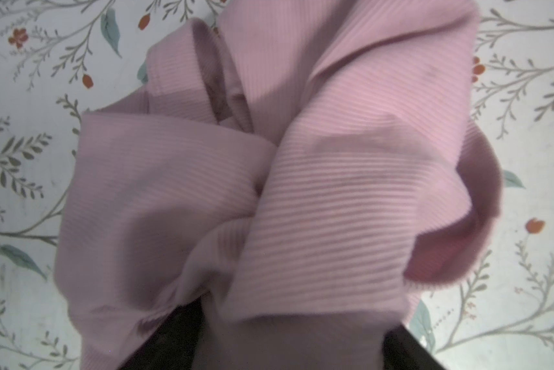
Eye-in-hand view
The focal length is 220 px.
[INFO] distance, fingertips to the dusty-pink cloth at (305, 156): 64 mm
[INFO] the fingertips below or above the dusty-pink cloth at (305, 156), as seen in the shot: below
